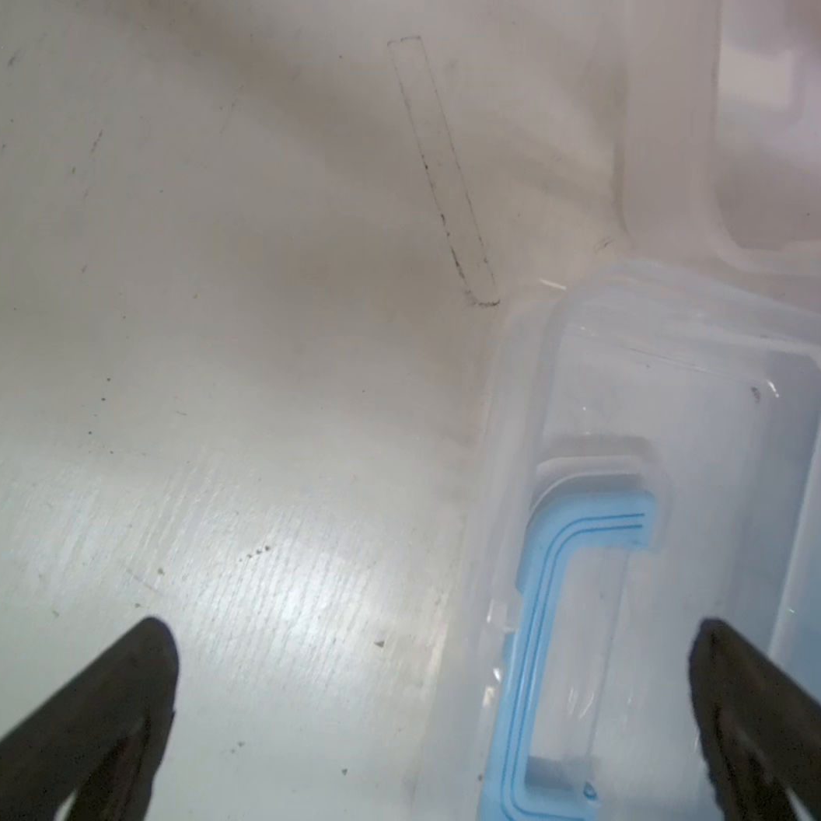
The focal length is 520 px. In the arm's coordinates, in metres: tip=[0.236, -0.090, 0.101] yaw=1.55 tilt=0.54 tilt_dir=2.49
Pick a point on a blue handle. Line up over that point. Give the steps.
Blue handle: pixel (579, 521)
Going straight down, the gripper lands at: (347, 495)
Gap right in the picture ~ 0.090 m
Gap up in the picture ~ -0.017 m
Picture right, in the arm's axes = (cos(yaw), sin(yaw)) = (cos(1.55), sin(1.55)) = (0.021, 1.000)
Picture up, in the arm's axes = (-sin(yaw), cos(yaw)) = (-1.000, 0.021)
Move = gap right * picture right + gap up * picture up = 0.090 * (0.021, 1.000) + (-0.017) * (-1.000, 0.021) = (0.019, 0.090) m
New position = tip + move = (0.236, -0.090) + (0.019, 0.090) = (0.255, 0.000) m
Distance to move = sqrt(0.019**2 + 0.090**2) = 0.092 m
Lined up to begin with (within 0.02 m)? 0.092 >= 0.02, so no
